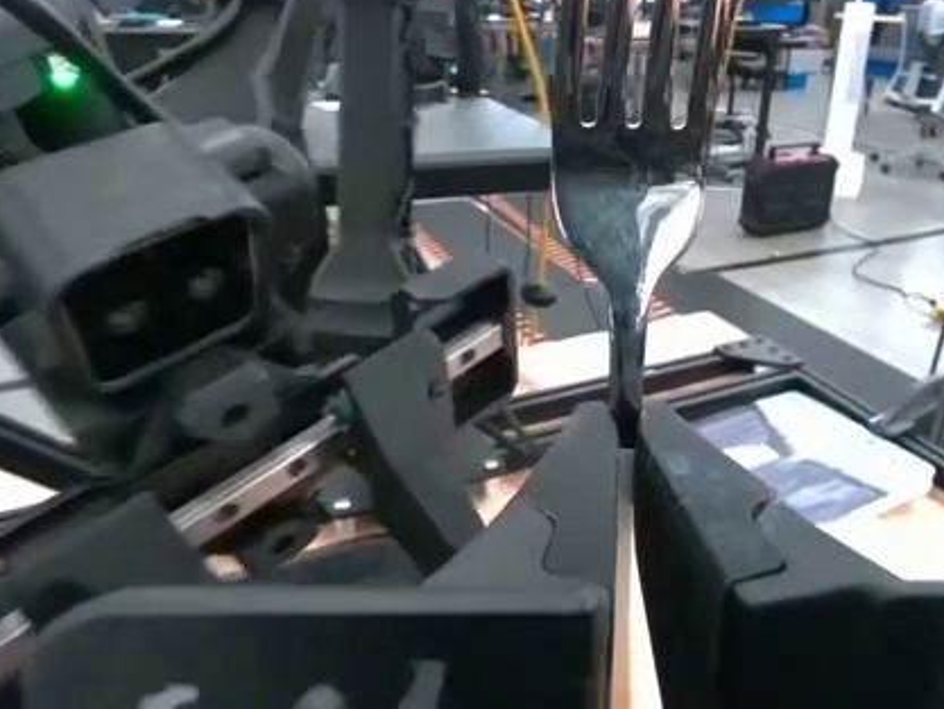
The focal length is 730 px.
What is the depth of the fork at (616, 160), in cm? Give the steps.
Actual span ~ 2.0 cm
Edges: (553, 152), (703, 173)
Span in pixels = sqrt((703 - 553)**2 + (173 - 152)**2) = 151 px
Depth = focal length * actual span / span in pixels = 730 * 2.0 / 151 = 9.7 cm
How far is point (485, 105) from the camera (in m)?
1.258
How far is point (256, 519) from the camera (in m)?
0.186
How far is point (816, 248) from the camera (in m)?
3.563
